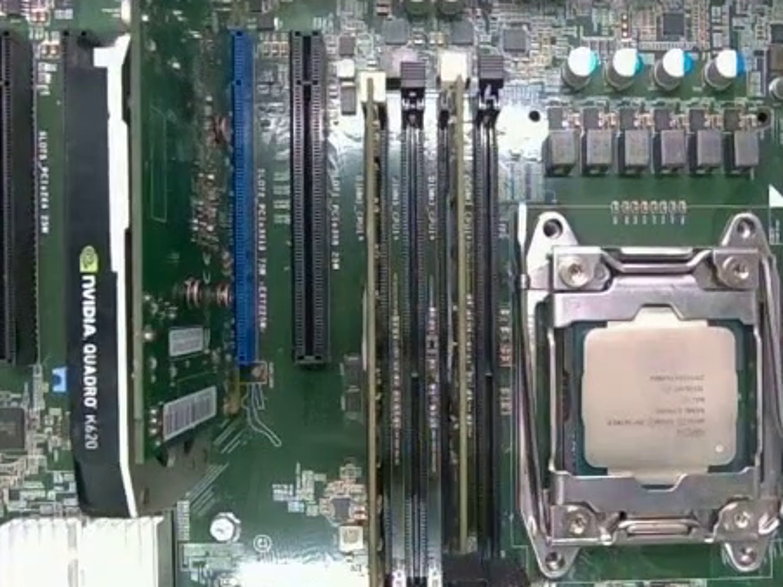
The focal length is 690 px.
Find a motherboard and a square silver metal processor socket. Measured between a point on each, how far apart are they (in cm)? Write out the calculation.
Motherboard: pixel (349, 244), depth ≈ 19.3 cm
Square silver metal processor socket: pixel (662, 428), depth ≈ 19.0 cm
Offset across the image ≈ 10.0 cm
Depth offset = 19.3 - 19.0 = 0.3 cm
Distance = √(offset across the image² + depth offset²) = √(10.0² + 0.3²) = 10.0 cm
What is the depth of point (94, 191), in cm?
12.2
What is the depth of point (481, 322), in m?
0.193
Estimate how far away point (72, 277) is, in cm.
12.3
